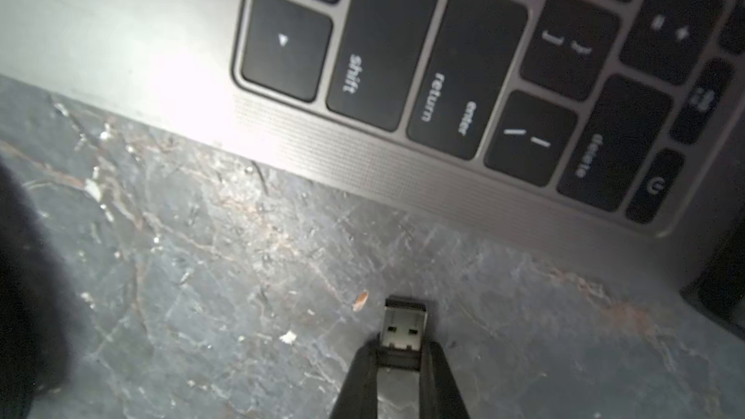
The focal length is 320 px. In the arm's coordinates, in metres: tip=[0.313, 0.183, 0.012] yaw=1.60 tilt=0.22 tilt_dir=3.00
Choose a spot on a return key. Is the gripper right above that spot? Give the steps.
Return key: at (446, 80)
Going straight down, the gripper lands at: (399, 372)
Error right in the picture ≈ 0.009 m
Error up in the picture ≈ 0.078 m
Picture right, in the arm's axes = (cos(yaw), sin(yaw)) = (cos(1.60), sin(1.60)) = (-0.029, 1.000)
Picture up, in the arm's axes = (-sin(yaw), cos(yaw)) = (-1.000, -0.029)
Move = error right × picture right + error up × picture up = 0.009 × (-0.029, 1.000) + 0.078 × (-1.000, -0.029) = (-0.078, 0.007) m
New position = tip + move = (0.313, 0.183) + (-0.078, 0.007) = (0.235, 0.190) m
Length of the move = √((-0.078)² + 0.007²) = 0.078 m
Lined up (within 0.02 m)? 0.078 ≥ 0.02, so no
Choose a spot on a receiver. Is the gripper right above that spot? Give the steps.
Receiver: at (405, 329)
Going straight down, the gripper lands at: (399, 372)
Error right in the picture ≈ 0.001 m
Error up in the picture ≈ 0.014 m
Picture right, in the arm's axes = (cos(yaw), sin(yaw)) = (cos(1.60), sin(1.60)) = (-0.029, 1.000)
Picture up, in the arm's axes = (-sin(yaw), cos(yaw)) = (-1.000, -0.029)
Move = error right × picture right + error up × picture up = 0.001 × (-0.029, 1.000) + 0.014 × (-1.000, -0.029) = (-0.014, 0.001) m
New position = tip + move = (0.313, 0.183) + (-0.014, 0.001) = (0.299, 0.184) m
Length of the move = √((-0.014)² + 0.001²) = 0.014 m
Lined up (within 0.02 m)? 0.014 < 0.02, so yes
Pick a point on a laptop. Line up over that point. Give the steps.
Laptop: at (99, 17)
Going straight down, the gripper lands at: (399, 372)
Error right in the picture ≈ -0.068 m
Error up in the picture ≈ 0.090 m
Picture right, in the arm's axes = (cos(yaw), sin(yaw)) = (cos(1.60), sin(1.60)) = (-0.029, 1.000)
Picture up, in the arm's axes = (-sin(yaw), cos(yaw)) = (-1.000, -0.029)
Move = error right × picture right + error up × picture up = -0.068 × (-0.029, 1.000) + 0.090 × (-1.000, -0.029) = (-0.088, -0.071) m
New position = tip + move = (0.313, 0.183) + (-0.088, -0.071) = (0.225, 0.112) m
Length of the move = √((-0.088)² + (-0.071)²) = 0.113 m
Lined up before moving (within 0.02 m)? 0.113 ≥ 0.02, so no
